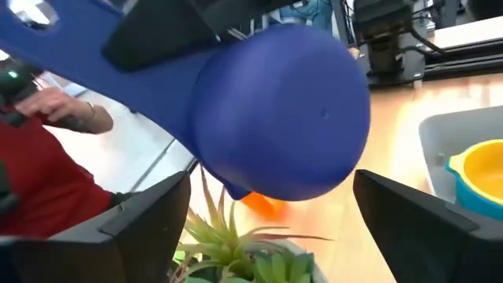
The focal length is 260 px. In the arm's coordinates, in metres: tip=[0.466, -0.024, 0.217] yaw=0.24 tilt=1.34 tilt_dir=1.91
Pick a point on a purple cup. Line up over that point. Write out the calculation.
Purple cup: at (274, 110)
Going straight down, the gripper lands at: (274, 184)
Gap right in the image ≈ 0.012 m
Gap up in the image ≈ -0.002 m
Image right, in the arm's axes = (cos(yaw), sin(yaw)) = (cos(0.24), sin(0.24)) = (0.971, 0.238)
Image up, in the arm's axes = (-sin(yaw), cos(yaw)) = (-0.238, 0.971)
Move = gap right × image right + gap up × image up = 0.012 × (0.971, 0.238) + (-0.002) × (-0.238, 0.971) = (0.012, 0.001) m
Goal = tip + move = (0.466, -0.024) + (0.012, 0.001) = (0.478, -0.023) m
Distance to move = √(0.012² + 0.001²) = 0.012 m
Already lined up (within 0.02 m)? 0.012 < 0.02, so yes
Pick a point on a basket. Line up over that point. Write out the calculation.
Basket: at (455, 145)
Going straight down, the gripper lands at: (274, 184)
Gap right in the image ≈ 0.171 m
Gap up in the image ≈ 0.158 m
Image right, in the arm's axes = (cos(yaw), sin(yaw)) = (cos(0.24), sin(0.24)) = (0.971, 0.238)
Image up, in the arm's axes = (-sin(yaw), cos(yaw)) = (-0.238, 0.971)
Move = gap right × image right + gap up × image up = 0.171 × (0.971, 0.238) + 0.158 × (-0.238, 0.971) = (0.128, 0.194) m
Goal = tip + move = (0.466, -0.024) + (0.128, 0.194) = (0.594, 0.170) m
Distance to move = √(0.128² + 0.194²) = 0.232 m
Already lined up (within 0.02 m)? 0.232 ≥ 0.02, so no
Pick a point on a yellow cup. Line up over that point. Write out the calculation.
Yellow cup: at (480, 170)
Going straight down, the gripper lands at: (274, 184)
Gap right in the image ≈ 0.173 m
Gap up in the image ≈ 0.120 m
Image right, in the arm's axes = (cos(yaw), sin(yaw)) = (cos(0.24), sin(0.24)) = (0.971, 0.238)
Image up, in the arm's axes = (-sin(yaw), cos(yaw)) = (-0.238, 0.971)
Move = gap right × image right + gap up × image up = 0.173 × (0.971, 0.238) + 0.120 × (-0.238, 0.971) = (0.139, 0.158) m
Goal = tip + move = (0.466, -0.024) + (0.139, 0.158) = (0.605, 0.134) m
Distance to move = √(0.139² + 0.158²) = 0.210 m
Already lined up (within 0.02 m)? 0.210 ≥ 0.02, so no
